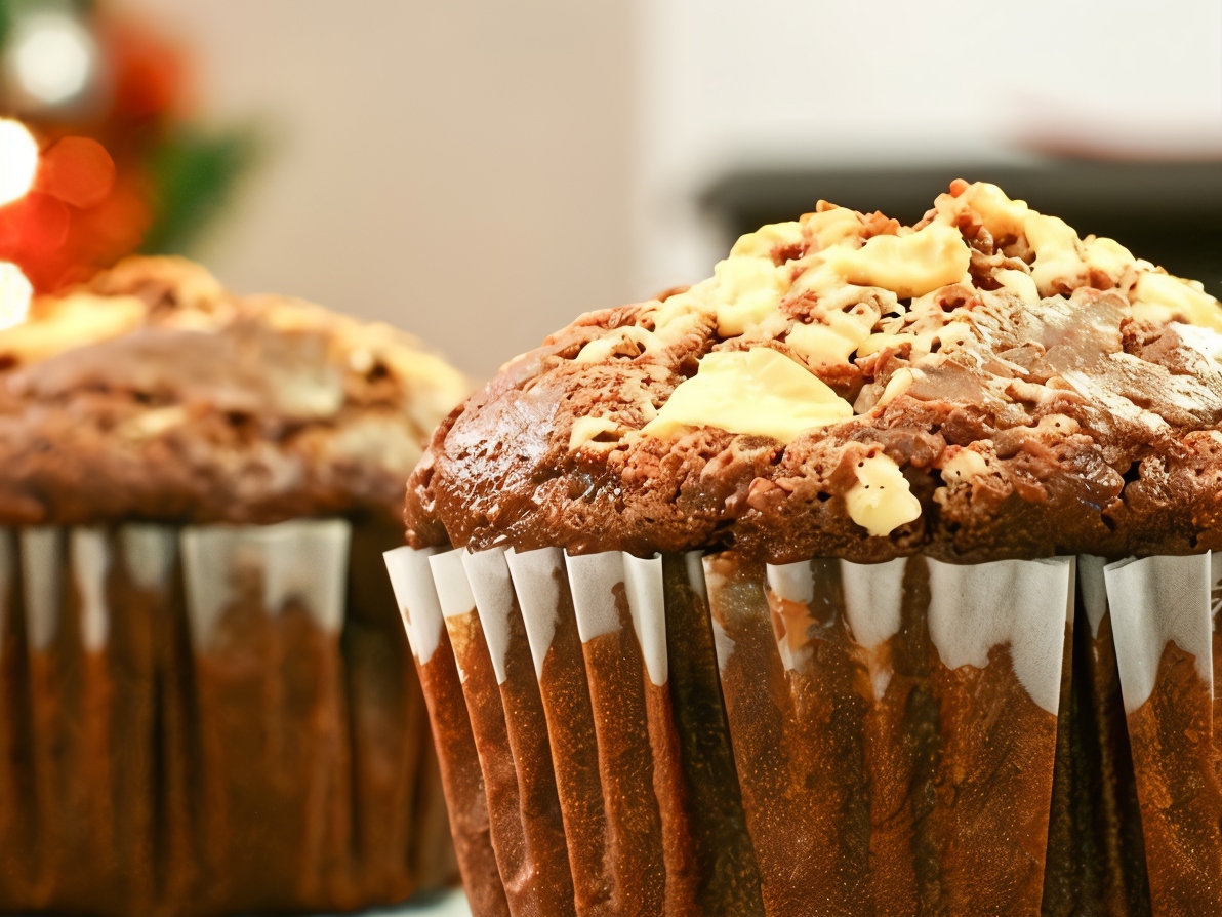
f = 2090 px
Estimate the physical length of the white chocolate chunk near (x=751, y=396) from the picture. 1.5 cm.
